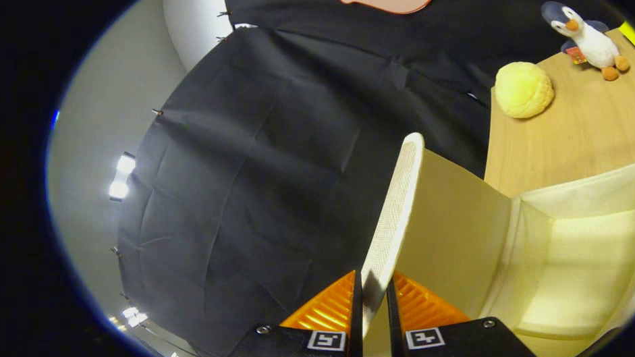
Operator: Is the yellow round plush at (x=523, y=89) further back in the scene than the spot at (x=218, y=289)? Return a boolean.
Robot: false
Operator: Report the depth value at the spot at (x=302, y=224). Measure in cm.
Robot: That's 79.5 cm.
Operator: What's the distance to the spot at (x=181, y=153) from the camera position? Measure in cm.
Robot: That's 80.9 cm.
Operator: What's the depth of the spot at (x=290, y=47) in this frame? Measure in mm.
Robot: I'd say 889 mm.
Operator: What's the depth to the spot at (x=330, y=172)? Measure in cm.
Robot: About 83.2 cm.
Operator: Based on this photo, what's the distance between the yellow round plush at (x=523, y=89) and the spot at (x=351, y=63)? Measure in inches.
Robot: roughly 28.8 in
